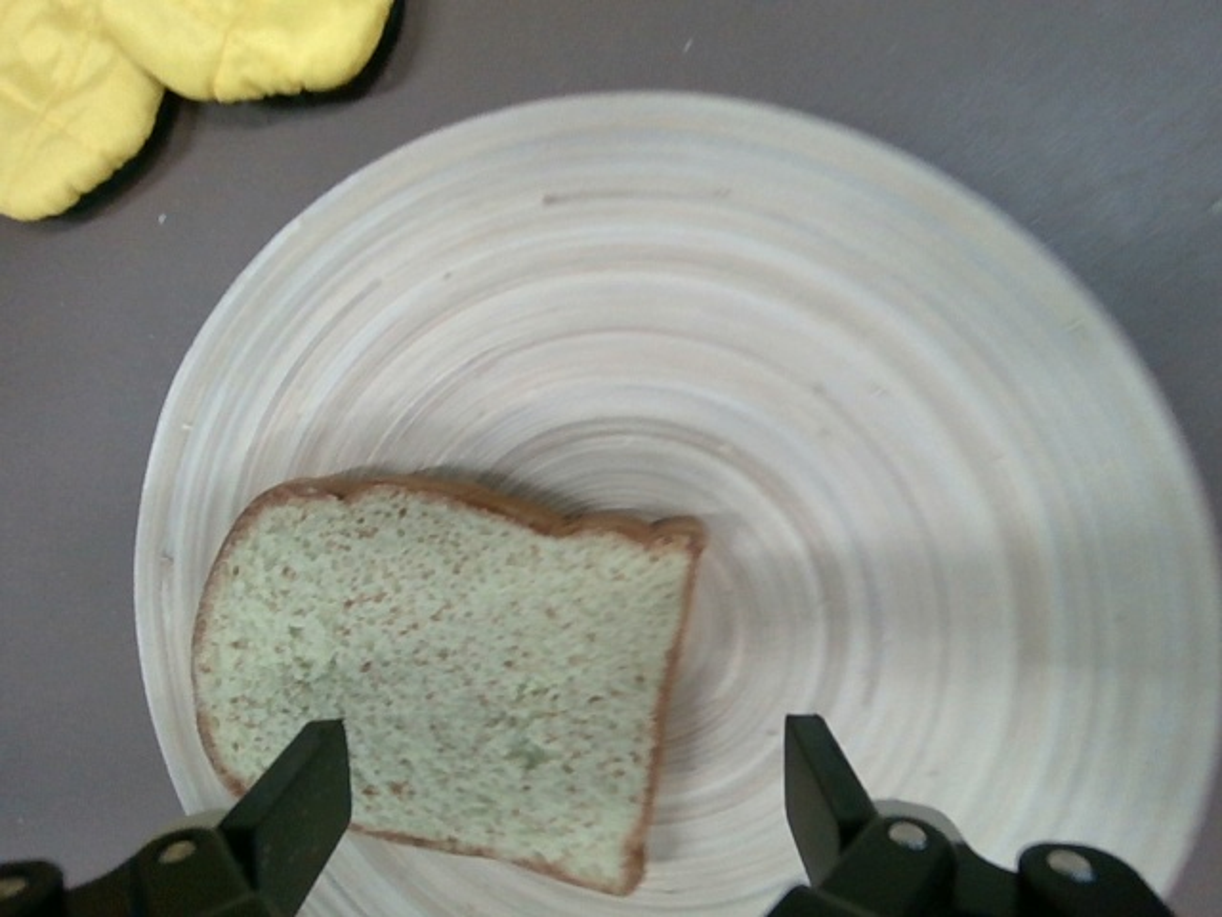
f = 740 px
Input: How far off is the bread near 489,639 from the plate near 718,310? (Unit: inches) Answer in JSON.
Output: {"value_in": 4.5}
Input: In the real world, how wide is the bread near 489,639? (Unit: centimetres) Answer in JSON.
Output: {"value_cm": 14.4}
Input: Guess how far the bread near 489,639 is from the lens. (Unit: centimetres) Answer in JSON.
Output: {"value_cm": 21.6}
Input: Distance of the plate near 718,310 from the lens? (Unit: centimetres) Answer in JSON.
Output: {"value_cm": 20.4}
